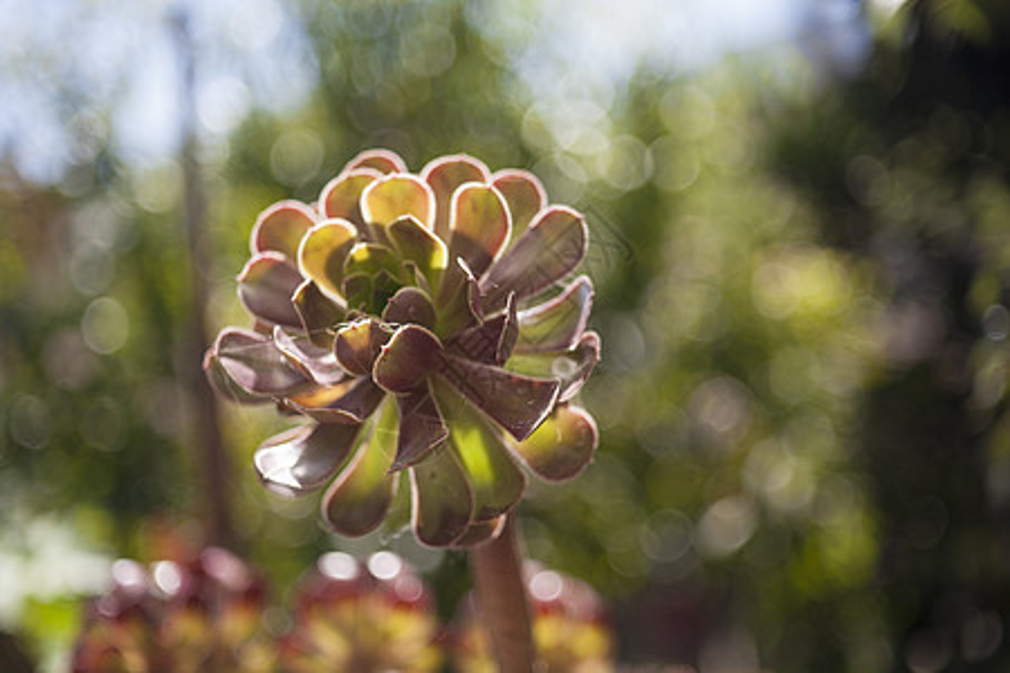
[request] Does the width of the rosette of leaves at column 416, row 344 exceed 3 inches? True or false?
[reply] true
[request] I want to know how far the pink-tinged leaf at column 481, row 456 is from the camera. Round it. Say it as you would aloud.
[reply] twenty-five inches
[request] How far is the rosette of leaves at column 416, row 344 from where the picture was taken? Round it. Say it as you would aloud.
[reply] twenty-four inches
